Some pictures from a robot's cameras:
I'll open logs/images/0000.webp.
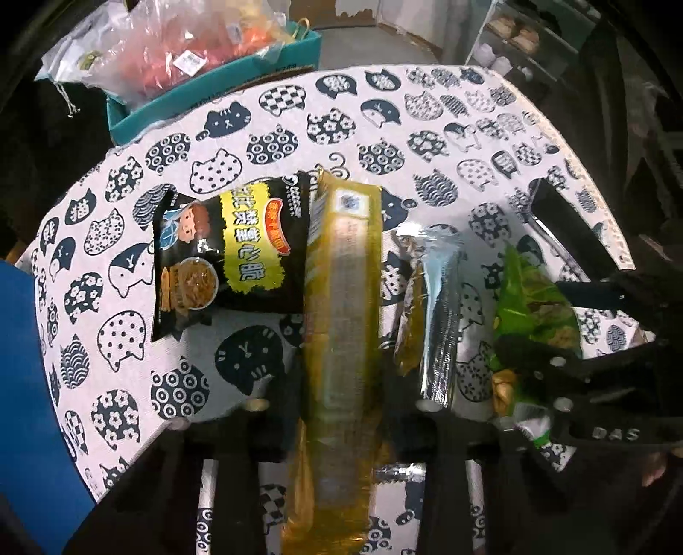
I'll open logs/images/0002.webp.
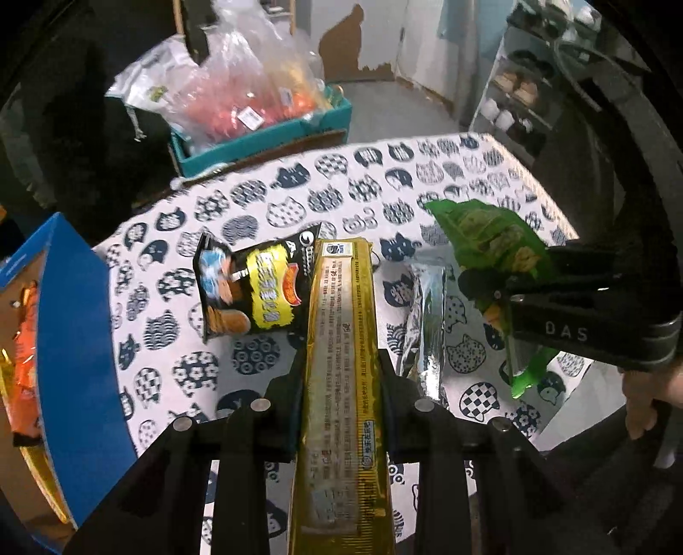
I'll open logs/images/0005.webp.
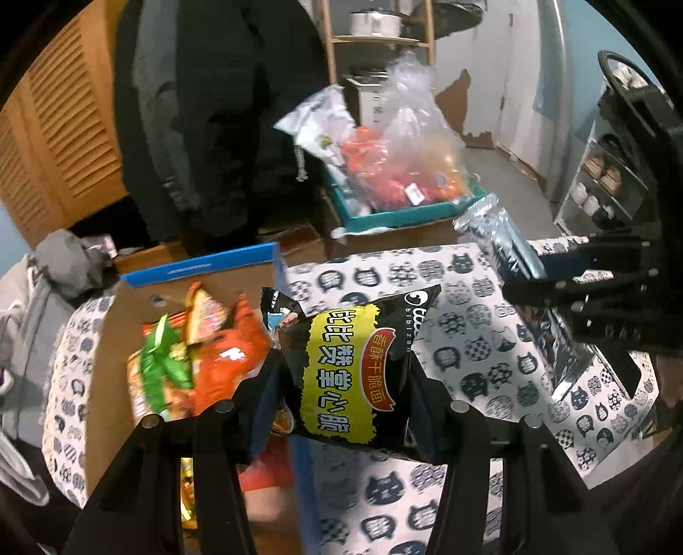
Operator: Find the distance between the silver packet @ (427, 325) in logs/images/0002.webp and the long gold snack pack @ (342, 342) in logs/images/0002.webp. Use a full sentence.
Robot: As the crow flies, the silver packet @ (427, 325) in logs/images/0002.webp to the long gold snack pack @ (342, 342) in logs/images/0002.webp is 127 millimetres.
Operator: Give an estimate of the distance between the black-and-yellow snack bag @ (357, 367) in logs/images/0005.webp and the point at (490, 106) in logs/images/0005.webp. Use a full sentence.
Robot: The point at (490, 106) in logs/images/0005.webp lies at a distance from the black-and-yellow snack bag @ (357, 367) in logs/images/0005.webp of about 1977 millimetres.
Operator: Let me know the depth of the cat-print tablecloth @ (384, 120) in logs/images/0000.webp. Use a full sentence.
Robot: Measured from the camera, the cat-print tablecloth @ (384, 120) in logs/images/0000.webp is 196 millimetres away.
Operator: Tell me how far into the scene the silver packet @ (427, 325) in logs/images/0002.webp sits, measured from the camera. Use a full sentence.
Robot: From the lens, the silver packet @ (427, 325) in logs/images/0002.webp is about 212 millimetres away.
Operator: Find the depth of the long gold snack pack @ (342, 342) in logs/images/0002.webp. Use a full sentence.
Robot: As far as I can tell, the long gold snack pack @ (342, 342) in logs/images/0002.webp is 109 millimetres from the camera.
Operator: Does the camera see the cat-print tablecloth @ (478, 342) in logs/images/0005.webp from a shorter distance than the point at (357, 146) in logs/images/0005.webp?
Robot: Yes
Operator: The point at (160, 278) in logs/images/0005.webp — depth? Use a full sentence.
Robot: The camera's distance to the point at (160, 278) in logs/images/0005.webp comes out to 273 millimetres.
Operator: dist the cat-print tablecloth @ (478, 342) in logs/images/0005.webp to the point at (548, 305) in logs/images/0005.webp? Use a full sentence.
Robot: The Euclidean distance from the cat-print tablecloth @ (478, 342) in logs/images/0005.webp to the point at (548, 305) in logs/images/0005.webp measures 214 millimetres.
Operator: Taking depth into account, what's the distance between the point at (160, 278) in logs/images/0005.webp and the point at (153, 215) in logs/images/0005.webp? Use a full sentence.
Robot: In the real scene, the point at (160, 278) in logs/images/0005.webp and the point at (153, 215) in logs/images/0005.webp are separated by 344 millimetres, point to point.
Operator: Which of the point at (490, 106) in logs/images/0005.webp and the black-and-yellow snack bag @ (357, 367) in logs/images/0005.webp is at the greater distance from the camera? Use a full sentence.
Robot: Of the point at (490, 106) in logs/images/0005.webp and the black-and-yellow snack bag @ (357, 367) in logs/images/0005.webp, the one with the larger depth is the point at (490, 106) in logs/images/0005.webp.
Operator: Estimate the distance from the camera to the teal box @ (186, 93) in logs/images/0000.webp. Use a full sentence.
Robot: From the lens, the teal box @ (186, 93) in logs/images/0000.webp is about 231 millimetres away.
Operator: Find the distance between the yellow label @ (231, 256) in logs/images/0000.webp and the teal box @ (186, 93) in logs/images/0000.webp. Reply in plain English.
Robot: Straight-line distance, the yellow label @ (231, 256) in logs/images/0000.webp to the teal box @ (186, 93) in logs/images/0000.webp: 309 millimetres.
